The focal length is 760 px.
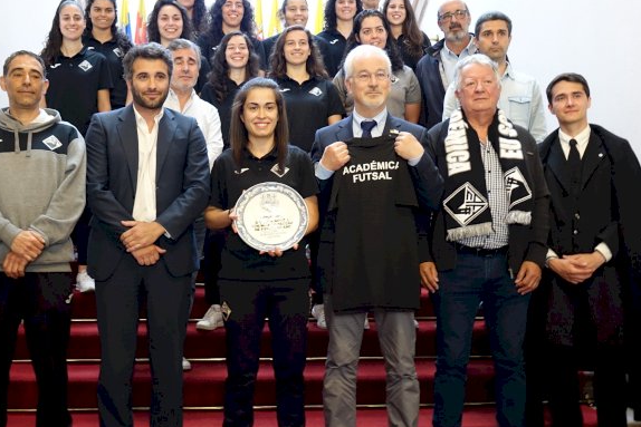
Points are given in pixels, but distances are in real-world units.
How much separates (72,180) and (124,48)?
212 centimetres

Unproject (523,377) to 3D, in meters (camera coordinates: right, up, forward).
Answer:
(0.93, -0.75, 3.50)

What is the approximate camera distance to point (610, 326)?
3609 mm

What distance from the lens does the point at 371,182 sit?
11.2 feet

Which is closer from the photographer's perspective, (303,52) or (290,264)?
(290,264)

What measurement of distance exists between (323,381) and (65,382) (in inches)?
47.9

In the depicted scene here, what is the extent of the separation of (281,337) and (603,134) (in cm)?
187

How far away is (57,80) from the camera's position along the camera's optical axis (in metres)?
4.85

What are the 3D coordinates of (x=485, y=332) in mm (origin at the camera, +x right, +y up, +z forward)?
(974, -709, 4530)

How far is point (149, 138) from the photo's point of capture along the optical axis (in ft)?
11.4

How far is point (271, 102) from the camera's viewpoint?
11.4ft

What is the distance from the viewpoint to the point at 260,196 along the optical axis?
336 cm

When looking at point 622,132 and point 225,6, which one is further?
point 225,6

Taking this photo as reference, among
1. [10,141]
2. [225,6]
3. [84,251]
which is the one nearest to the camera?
[10,141]

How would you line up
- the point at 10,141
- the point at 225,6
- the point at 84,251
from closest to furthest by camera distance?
the point at 10,141 → the point at 84,251 → the point at 225,6

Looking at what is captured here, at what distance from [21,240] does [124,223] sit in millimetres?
425

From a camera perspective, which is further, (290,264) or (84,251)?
(84,251)

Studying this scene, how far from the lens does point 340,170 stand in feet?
11.3

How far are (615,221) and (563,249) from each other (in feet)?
0.91

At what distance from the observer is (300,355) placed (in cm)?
335

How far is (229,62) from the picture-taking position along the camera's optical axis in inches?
193

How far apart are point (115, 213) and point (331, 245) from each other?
38.4 inches

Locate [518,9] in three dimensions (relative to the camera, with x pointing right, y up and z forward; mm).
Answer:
(1696, 1752, 6581)
